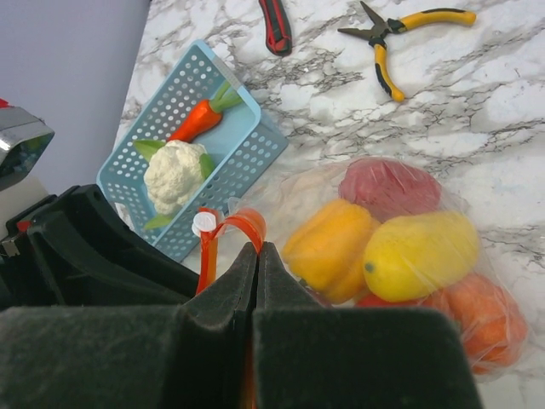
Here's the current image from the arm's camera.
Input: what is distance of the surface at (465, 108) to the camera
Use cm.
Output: 34.5 cm
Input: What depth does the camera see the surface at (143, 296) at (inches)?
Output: 8.2 in
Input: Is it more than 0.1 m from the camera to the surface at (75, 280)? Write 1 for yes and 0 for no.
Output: 1
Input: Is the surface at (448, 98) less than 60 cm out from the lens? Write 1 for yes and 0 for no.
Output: 1
